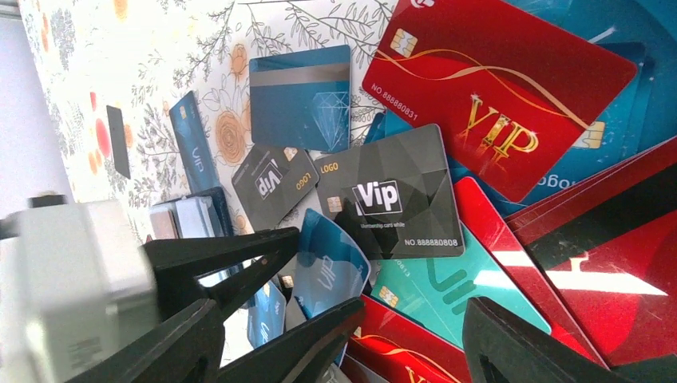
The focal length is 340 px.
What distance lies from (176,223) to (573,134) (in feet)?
1.05

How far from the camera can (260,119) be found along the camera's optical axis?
0.732 ft

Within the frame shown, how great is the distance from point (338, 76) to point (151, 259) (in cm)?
12.4

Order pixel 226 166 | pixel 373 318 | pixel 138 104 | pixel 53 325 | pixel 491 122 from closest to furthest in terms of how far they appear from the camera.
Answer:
pixel 53 325
pixel 491 122
pixel 373 318
pixel 226 166
pixel 138 104

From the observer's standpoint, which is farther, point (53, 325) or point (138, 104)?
point (138, 104)

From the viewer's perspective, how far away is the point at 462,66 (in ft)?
0.42

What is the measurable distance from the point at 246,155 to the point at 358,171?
106 mm

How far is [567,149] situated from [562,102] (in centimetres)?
1.5

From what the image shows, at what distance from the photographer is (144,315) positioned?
9.1cm

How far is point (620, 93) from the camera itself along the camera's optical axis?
0.329 feet

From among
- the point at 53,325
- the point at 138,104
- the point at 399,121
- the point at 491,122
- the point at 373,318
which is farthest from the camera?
the point at 138,104

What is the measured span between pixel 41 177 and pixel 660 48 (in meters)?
0.88

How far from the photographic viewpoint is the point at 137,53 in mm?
333

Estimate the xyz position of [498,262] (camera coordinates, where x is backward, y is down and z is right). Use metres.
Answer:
(-0.132, 0.026, 0.061)

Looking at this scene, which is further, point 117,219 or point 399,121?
point 399,121

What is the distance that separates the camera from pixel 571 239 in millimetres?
115

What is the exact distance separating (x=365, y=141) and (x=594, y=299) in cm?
11.1

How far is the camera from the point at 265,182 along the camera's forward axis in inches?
9.17

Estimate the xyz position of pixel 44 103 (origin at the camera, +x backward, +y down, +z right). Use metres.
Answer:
(-0.682, -0.184, -0.595)

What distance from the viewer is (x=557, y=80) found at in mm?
110

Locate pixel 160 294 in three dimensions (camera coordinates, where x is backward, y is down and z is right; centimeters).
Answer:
(-15.8, 4.7, -8.3)

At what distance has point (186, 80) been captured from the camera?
28.0 cm

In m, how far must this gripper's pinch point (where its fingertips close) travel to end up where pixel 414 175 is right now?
0.07

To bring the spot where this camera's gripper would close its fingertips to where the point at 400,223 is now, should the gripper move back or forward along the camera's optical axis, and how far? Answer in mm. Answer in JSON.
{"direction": "forward", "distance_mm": 63}

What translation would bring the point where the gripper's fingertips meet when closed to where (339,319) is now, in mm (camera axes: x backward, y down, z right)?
(-53, 20, -2)

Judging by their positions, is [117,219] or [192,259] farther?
[192,259]

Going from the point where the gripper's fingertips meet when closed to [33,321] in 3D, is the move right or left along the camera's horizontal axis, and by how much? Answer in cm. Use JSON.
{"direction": "left", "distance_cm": 6.9}
